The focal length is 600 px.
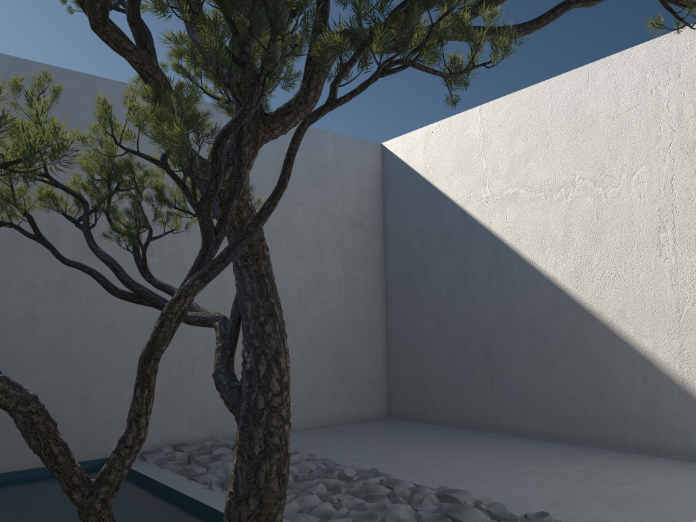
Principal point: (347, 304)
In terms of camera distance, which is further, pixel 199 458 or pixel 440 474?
pixel 199 458

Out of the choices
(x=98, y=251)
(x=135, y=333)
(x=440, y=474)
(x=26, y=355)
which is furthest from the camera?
(x=135, y=333)

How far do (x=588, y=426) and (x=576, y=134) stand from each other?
213 cm

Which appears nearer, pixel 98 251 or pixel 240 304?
pixel 240 304

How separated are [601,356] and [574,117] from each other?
69.4 inches

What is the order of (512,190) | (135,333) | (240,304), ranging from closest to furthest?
(240,304) < (135,333) < (512,190)

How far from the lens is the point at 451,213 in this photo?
5.35 meters

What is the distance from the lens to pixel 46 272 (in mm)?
4091

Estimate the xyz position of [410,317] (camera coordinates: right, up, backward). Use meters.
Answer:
(0.60, -0.13, -5.74)

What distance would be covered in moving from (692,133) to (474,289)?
1977 millimetres

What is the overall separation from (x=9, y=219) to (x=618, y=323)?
3.71 m

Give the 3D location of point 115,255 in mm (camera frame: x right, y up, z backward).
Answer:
(-1698, 355, -4384)

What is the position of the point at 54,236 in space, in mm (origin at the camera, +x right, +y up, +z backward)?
(-2021, 470, -4133)

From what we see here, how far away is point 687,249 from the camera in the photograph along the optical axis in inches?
150

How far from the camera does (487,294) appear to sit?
16.5ft

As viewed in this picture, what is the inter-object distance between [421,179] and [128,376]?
3125 mm

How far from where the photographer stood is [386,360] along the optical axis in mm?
5993

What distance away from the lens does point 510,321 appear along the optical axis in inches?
191

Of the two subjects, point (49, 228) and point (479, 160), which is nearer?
point (49, 228)

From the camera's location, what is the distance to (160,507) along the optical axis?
10.5 ft

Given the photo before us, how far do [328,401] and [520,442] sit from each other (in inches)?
70.7

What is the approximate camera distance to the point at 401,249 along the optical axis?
5.85 meters

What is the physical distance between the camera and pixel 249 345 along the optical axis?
69.2 inches
